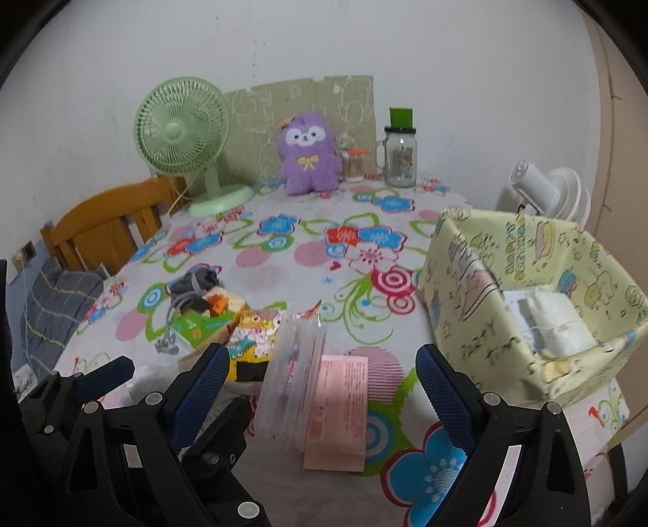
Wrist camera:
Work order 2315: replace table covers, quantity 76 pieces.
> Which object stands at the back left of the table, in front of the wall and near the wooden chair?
It is a green desk fan.
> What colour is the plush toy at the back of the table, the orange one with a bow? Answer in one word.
Purple
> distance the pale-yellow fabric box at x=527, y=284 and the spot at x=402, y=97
Roughly 23 inches
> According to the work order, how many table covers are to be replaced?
76 pieces
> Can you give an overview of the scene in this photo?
A table covered with a bright floral cloth holds a desk fan, a plush toy, a glass jar, a fabric storage box and some small packets and cables. A wooden chair stands at the left against a pale wall. Black gripper jaws with blue pads reach in from the bottom of the picture.
